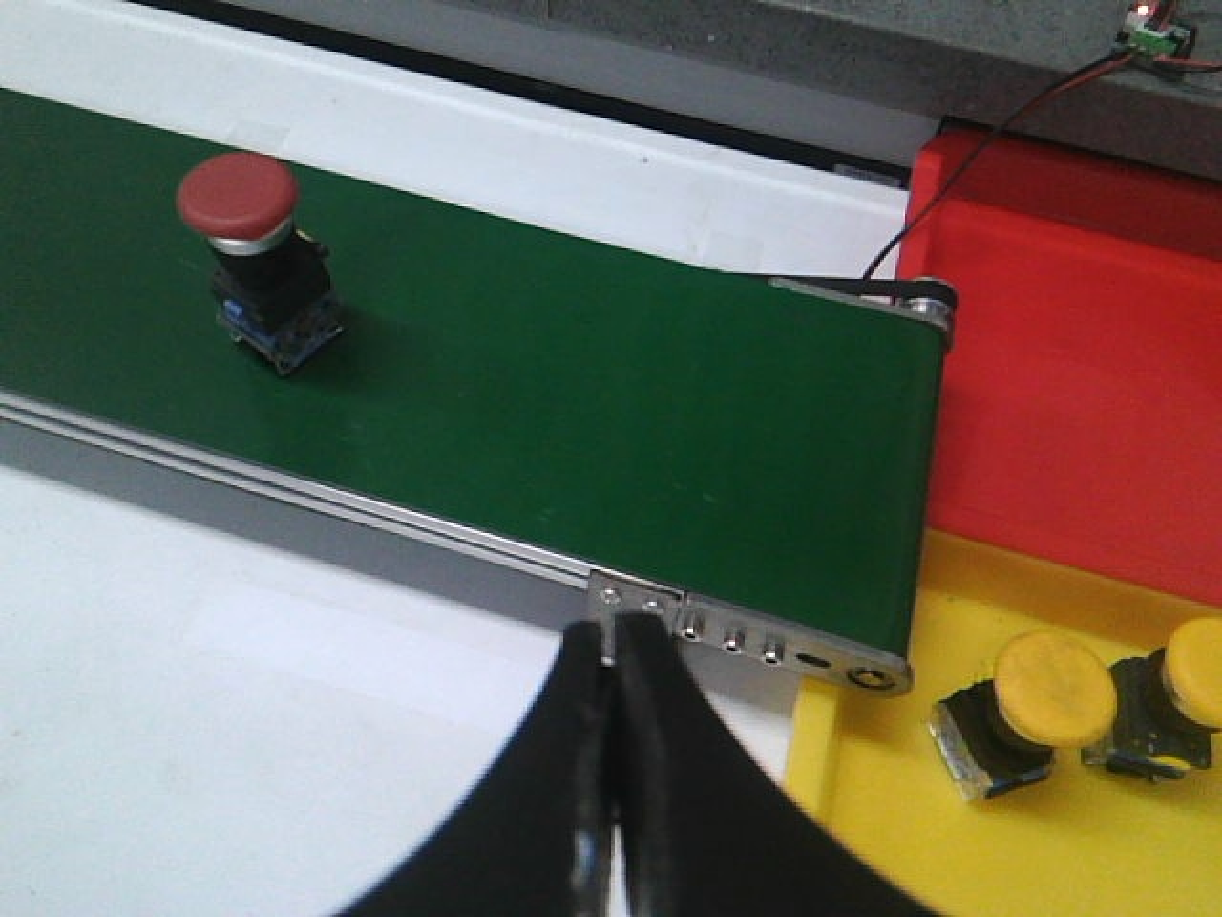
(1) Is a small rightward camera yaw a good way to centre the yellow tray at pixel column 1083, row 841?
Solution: Yes.
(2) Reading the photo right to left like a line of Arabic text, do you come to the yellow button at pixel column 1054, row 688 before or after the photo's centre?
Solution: Before.
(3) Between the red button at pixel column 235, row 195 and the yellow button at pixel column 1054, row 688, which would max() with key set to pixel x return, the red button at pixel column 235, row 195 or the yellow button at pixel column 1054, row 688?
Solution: The yellow button.
